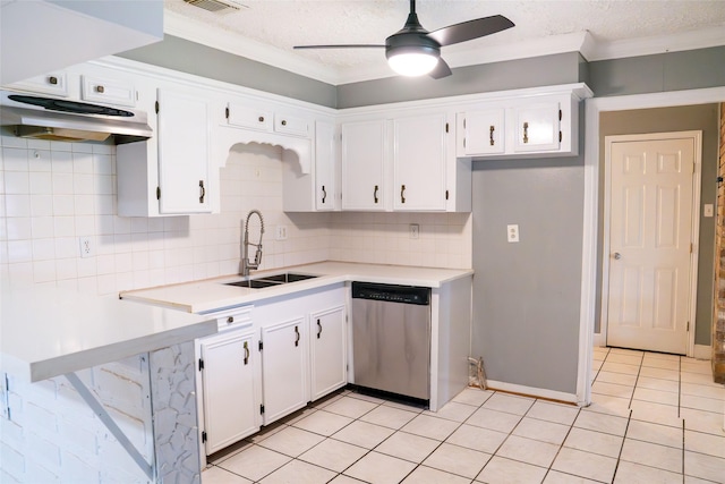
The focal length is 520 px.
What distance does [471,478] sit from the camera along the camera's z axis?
2.76 m

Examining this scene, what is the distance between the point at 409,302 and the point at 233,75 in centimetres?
192

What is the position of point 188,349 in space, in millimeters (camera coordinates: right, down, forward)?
(-436, 270, 1314)

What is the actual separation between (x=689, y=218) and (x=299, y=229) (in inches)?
141

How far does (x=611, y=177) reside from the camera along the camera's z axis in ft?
16.9

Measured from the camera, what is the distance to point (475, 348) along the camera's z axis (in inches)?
164

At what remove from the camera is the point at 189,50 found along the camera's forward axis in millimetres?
3139

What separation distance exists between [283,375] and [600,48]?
10.1 feet

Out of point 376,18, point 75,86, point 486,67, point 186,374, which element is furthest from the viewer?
point 486,67

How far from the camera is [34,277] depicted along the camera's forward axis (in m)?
2.64

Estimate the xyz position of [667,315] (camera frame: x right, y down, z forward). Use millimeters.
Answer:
(2922, 705, 5016)

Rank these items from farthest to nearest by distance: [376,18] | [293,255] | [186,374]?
[293,255] > [376,18] > [186,374]

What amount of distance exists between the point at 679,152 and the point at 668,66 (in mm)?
1720

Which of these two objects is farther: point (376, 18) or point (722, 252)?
point (722, 252)

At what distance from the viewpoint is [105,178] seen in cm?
295

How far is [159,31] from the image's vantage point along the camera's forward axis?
1092mm

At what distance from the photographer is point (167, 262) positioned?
3312 mm

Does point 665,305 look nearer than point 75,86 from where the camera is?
No

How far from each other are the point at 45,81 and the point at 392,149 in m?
2.35

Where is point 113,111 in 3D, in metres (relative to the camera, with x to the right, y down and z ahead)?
(-1.19, -0.62, 2.51)

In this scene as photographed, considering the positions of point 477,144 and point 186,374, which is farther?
point 477,144

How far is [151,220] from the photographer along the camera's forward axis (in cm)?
321

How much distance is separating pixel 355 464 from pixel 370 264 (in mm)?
1914
